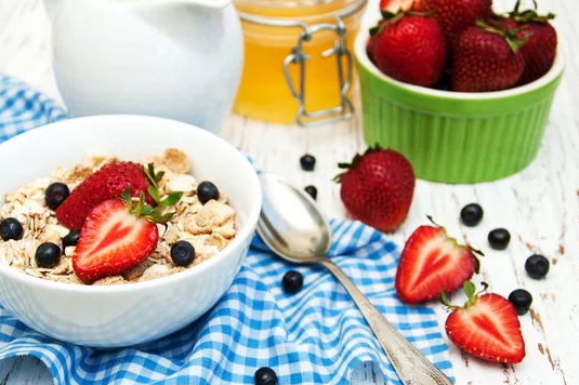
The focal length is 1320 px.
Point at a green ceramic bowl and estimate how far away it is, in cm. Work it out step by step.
Pixel: (455, 122)
Edges: (364, 111), (541, 133)
Apparent size = sqrt((541 - 364)^2 + (133 - 111)^2) = 178 px
Actual size ≈ 9.4 cm
Distance = focal length * actual size / apparent size = 1320 * 9.4 / 178 = 69.7 cm
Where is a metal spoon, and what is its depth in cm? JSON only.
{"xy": [313, 247], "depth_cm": 63.4}
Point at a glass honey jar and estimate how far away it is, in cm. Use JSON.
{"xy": [295, 29], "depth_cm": 72.0}
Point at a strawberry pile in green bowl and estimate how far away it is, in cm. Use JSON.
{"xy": [457, 77], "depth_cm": 67.1}
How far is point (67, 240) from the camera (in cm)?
57.7
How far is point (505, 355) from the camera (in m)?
0.571
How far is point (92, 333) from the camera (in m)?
0.552
